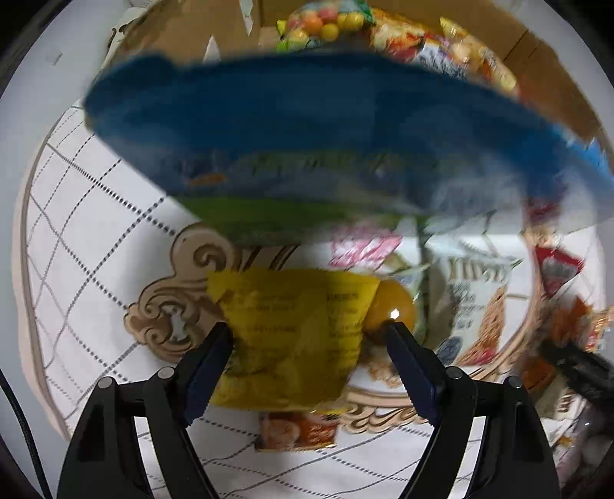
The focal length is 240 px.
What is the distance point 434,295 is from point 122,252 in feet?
0.61

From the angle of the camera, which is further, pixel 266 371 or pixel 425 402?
pixel 266 371

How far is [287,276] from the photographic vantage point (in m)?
0.10

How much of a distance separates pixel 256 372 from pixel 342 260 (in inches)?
2.84

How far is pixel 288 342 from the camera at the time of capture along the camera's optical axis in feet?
0.34

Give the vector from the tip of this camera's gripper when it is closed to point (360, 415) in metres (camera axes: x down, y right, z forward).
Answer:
(0.072, 0.036, 0.002)

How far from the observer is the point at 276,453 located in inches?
5.36

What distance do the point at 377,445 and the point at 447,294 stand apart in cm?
12.5

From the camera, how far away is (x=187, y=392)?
0.06 m

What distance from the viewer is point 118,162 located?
0.369 ft

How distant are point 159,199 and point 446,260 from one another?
0.558ft

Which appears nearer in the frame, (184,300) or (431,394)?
(431,394)

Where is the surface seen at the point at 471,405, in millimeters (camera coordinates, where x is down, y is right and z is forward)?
(45, 50, 49)

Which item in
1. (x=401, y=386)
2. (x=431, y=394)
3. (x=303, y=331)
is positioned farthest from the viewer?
(x=401, y=386)

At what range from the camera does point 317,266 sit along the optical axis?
0.12 metres

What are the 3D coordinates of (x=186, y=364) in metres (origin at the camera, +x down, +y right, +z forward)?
(0.040, -0.046, 0.074)

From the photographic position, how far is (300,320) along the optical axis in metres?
0.10

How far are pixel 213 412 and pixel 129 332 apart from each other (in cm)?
7.8

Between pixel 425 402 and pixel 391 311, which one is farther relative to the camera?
pixel 391 311

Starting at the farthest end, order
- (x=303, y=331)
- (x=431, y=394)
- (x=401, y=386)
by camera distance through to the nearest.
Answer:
1. (x=401, y=386)
2. (x=303, y=331)
3. (x=431, y=394)

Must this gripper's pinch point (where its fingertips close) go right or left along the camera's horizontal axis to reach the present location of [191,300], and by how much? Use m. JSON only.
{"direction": "left", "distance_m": 0.064}

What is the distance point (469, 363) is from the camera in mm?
122

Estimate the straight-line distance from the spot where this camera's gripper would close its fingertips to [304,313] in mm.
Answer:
30

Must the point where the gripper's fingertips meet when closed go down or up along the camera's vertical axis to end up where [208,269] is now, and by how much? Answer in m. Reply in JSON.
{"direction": "up", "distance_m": 0.030}

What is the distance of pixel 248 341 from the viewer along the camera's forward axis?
103 mm

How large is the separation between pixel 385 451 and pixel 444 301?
0.416ft

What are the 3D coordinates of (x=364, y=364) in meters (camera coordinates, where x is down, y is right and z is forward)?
(0.062, 0.033, 0.127)
